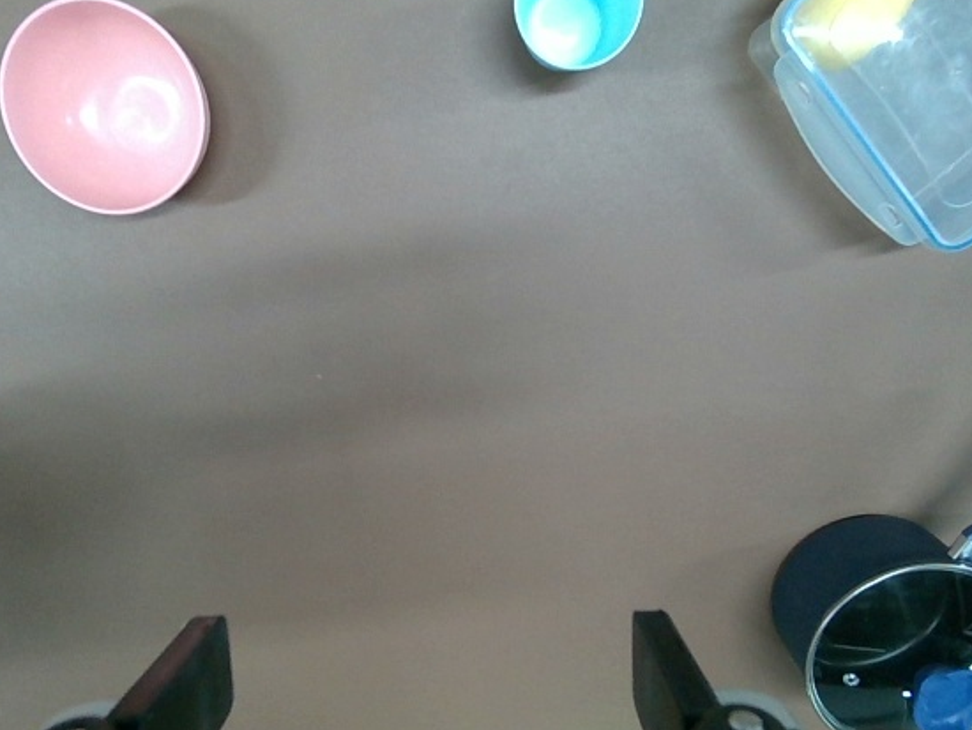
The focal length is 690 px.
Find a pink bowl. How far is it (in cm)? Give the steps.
Location: (106, 105)
Opposite edges: (33, 174), (170, 37)
Span in the image = sqrt((170 - 33)^2 + (174 - 37)^2) = 194 px
True span ≈ 13.1 cm
Distance = focal length * true span / span in the image = 690 * 13.1 / 194 = 46.6 cm
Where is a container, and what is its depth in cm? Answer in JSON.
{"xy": [909, 89], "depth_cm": 42.8}
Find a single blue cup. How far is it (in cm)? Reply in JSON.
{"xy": [577, 4], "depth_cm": 46.7}
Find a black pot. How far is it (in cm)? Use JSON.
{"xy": [903, 624], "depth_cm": 52.2}
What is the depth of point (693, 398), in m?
0.550
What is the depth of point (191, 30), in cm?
48.0
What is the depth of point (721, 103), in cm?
48.8
